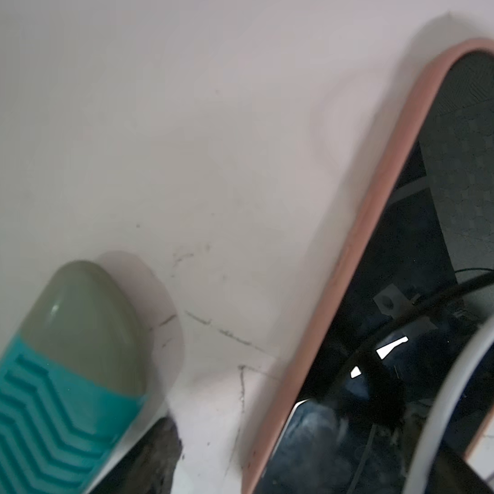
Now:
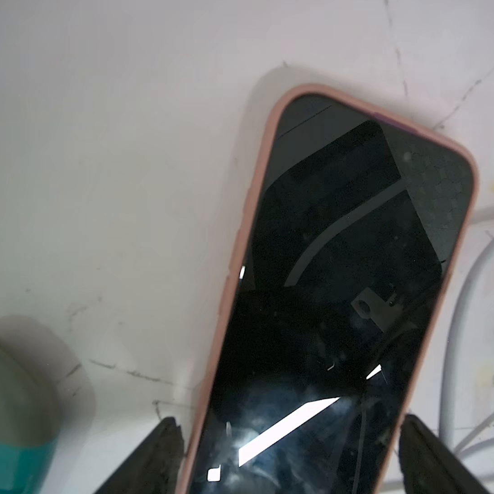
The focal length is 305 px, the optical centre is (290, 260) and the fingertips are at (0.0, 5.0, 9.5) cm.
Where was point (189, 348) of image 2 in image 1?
[283, 316]
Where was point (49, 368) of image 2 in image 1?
[144, 314]
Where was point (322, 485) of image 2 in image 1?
[396, 477]
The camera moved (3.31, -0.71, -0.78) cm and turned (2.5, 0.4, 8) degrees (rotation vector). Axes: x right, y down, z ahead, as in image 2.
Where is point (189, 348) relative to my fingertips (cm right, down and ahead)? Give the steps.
Same point in image 1: (283, 316)
Lens distortion: small
Without the rotation = (283, 316) rotated by (-2.5, -0.4, -8) degrees = (290, 330)
Shift in x = 290 - 189 = 101 px
Pixels from centre = 290 - 290 = 0 px
Depth = (focal length * move right - pixels from centre * move ahead) / shift = (305 * 3.31 - 0 * (-0.78)) / 101 = (1009.55 - 0) / 101 = 1009.55 / 101 = 10.0 cm
Right of the camera ~ -3.3 cm
Down from the camera ~ 2.7 cm
From the fingertips = (right, down, depth) - fingertips = (-3.3, 2.7, 10.0) - (0.0, 5.0, 9.5) = (-3.3, -2.3, 0.5) cm
Between the fingers? no
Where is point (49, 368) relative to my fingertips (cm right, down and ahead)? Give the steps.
Same point in image 1: (144, 314)
Lens distortion: small
Without the rotation = (144, 314) rotated by (-2.5, -0.4, -8) degrees = (150, 348)
Shift in x = 150 - 49 = 101 px
Pixels from centre = 150 - 290 = -140 px
Depth = (focal length * move right - pixels from centre * move ahead) / shift = (305 * 3.31 - (-140) * (-0.78)) / 101 = (1009.55 - 109.2) / 101 = 900.35 / 101 = 8.9 cm
Right of the camera ~ -7.1 cm
Down from the camera ~ 3.0 cm
From the fingertips = (right, down, depth) - fingertips = (-7.1, 3.0, 8.9) - (0.0, 5.0, 9.5) = (-7.1, -2.0, -0.6) cm
Between the fingers? no
